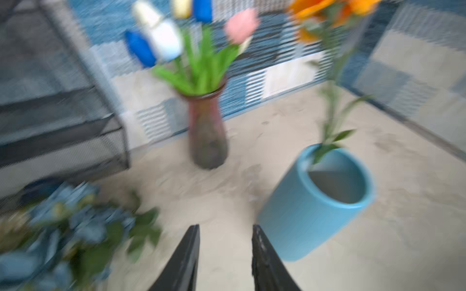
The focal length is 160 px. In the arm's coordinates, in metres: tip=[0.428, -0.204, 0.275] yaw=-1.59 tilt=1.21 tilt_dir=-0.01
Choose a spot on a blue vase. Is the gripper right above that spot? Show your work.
Blue vase: pixel (318, 199)
Going straight down, the gripper lands at: (225, 278)
Offset right in the picture ≈ 0.089 m
Offset up in the picture ≈ 0.039 m
Picture right, in the arm's axes = (cos(yaw), sin(yaw)) = (cos(-1.59), sin(-1.59)) = (-0.019, -1.000)
Picture up, in the arm's axes = (-sin(yaw), cos(yaw)) = (1.000, -0.019)
Move = offset right × picture right + offset up × picture up = 0.089 × (-0.019, -1.000) + 0.039 × (1.000, -0.019) = (0.037, -0.090) m
New position = tip + move = (0.428, -0.204) + (0.037, -0.090) = (0.465, -0.294) m
Length of the move = √(0.037² + (-0.090)²) = 0.097 m
Lined up (within 0.02 m)? 0.097 ≥ 0.02, so no
